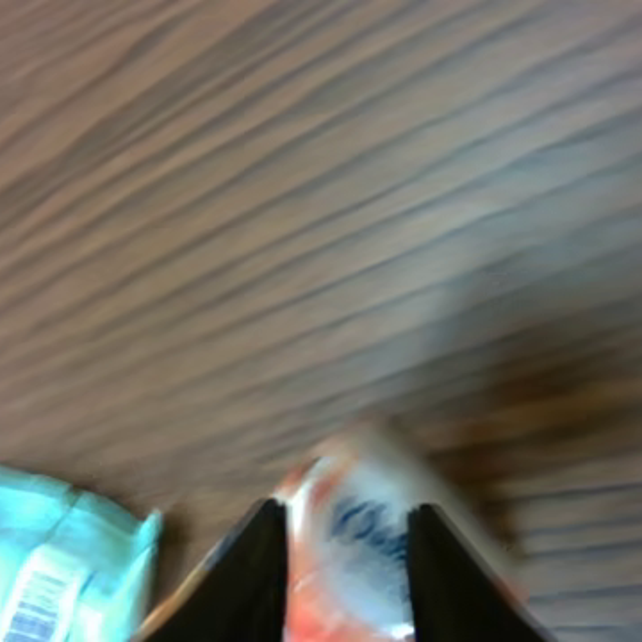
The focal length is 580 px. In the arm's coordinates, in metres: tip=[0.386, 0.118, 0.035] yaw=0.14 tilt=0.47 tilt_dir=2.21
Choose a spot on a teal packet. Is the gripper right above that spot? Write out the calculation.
Teal packet: at (27, 555)
Going straight down, the gripper lands at: (372, 500)
Gap right in the picture: about -0.085 m
Gap up in the picture: about -0.022 m
Picture right, in the arm's axes = (cos(yaw), sin(yaw)) = (cos(0.14), sin(0.14)) = (0.990, 0.140)
Picture up, in the arm's axes = (-sin(yaw), cos(yaw)) = (-0.140, 0.990)
Move = gap right * picture right + gap up * picture up = -0.085 * (0.990, 0.140) + (-0.022) * (-0.140, 0.990) = (-0.081, -0.034) m
New position = tip + move = (0.386, 0.118) + (-0.081, -0.034) = (0.305, 0.084) m
Length of the move = sqrt((-0.081)^2 + (-0.034)^2) = 0.088 m
Lined up (within 0.02 m)? 0.088 >= 0.02, so no
